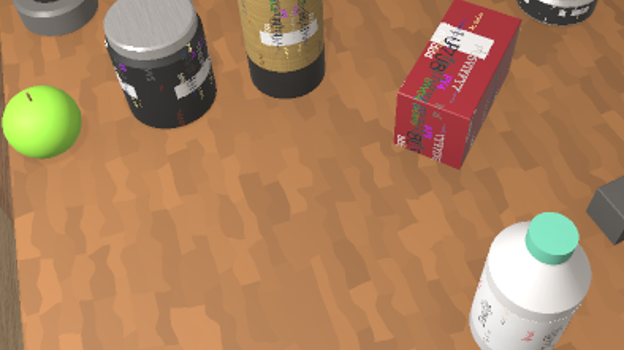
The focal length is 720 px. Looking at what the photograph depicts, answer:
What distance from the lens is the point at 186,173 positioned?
25.82 inches

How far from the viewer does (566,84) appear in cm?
69.4

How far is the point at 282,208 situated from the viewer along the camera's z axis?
63.1 centimetres

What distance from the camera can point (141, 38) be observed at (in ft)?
1.964

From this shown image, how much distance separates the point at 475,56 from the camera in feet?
2.035

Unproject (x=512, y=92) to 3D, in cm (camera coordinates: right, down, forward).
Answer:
(19.5, -8.0, 69.1)

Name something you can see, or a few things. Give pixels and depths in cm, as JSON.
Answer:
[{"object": "bottle", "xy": [529, 290], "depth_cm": 46.1}, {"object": "jar", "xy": [160, 57], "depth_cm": 60.3}]

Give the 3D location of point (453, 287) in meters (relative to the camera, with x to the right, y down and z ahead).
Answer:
(0.114, 0.089, 0.584)

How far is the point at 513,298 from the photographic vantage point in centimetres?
46.8

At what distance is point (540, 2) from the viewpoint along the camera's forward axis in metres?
0.717

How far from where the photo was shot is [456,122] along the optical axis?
0.594m
